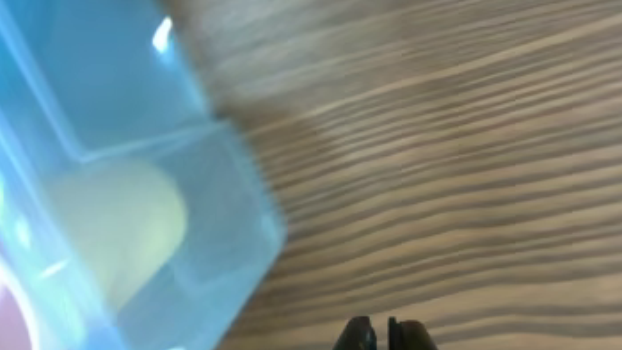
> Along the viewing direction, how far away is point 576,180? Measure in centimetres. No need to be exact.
23 cm
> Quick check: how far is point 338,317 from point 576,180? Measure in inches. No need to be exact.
5 in
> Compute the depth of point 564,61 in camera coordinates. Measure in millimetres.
215 mm
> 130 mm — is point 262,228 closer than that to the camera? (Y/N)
N
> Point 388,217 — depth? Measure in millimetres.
268 mm
